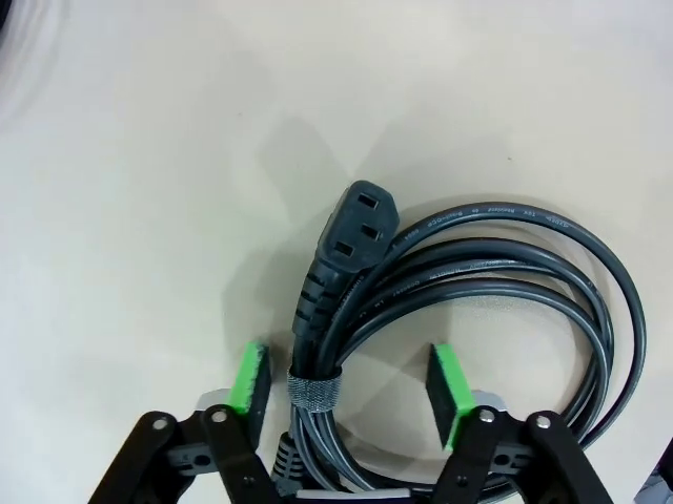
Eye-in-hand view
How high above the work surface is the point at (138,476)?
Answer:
Relative to the work surface, the height of the point at (138,476) is 80 mm.
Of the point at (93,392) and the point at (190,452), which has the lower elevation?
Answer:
The one that's lower is the point at (93,392).
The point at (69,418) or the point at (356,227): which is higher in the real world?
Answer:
Of the point at (69,418) and the point at (356,227), the point at (356,227) is higher.
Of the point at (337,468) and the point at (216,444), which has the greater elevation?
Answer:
Of the point at (337,468) and the point at (216,444), the point at (216,444) is higher.
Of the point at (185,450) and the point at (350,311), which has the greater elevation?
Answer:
Of the point at (185,450) and the point at (350,311), the point at (185,450) is higher.
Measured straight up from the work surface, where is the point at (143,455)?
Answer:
Measured up from the work surface, the point at (143,455) is at 73 mm.
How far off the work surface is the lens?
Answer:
The lens's height over the work surface is 133 mm.
